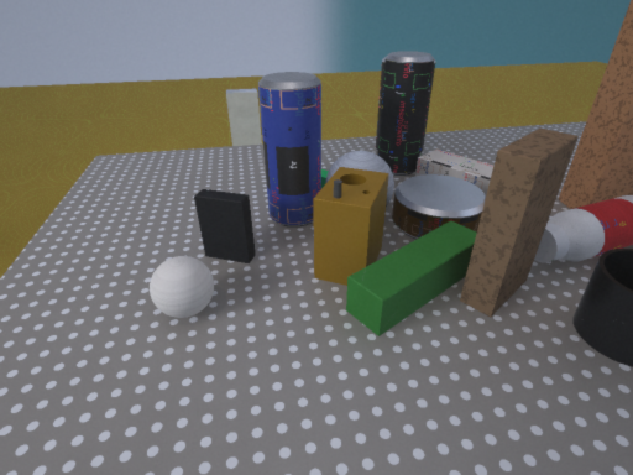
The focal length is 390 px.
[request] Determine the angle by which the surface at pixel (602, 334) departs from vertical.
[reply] 1 degree.
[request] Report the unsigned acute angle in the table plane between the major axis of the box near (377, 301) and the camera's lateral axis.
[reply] 39 degrees.
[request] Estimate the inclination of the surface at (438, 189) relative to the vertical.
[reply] 90 degrees.
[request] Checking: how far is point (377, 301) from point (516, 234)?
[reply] 94 millimeters.
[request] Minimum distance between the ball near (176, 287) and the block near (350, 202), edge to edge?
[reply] 77 millimeters.
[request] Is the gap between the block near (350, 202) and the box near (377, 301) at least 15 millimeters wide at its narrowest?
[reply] No.
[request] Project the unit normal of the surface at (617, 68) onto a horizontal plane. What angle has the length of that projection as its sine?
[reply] 90 degrees.
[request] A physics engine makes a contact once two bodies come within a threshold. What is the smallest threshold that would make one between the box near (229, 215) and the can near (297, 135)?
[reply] 50 millimeters.
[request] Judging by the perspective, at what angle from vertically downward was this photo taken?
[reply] 57 degrees.
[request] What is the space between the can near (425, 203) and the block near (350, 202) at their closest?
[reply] 29 millimeters.
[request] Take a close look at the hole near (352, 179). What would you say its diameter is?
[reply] 21 millimeters.
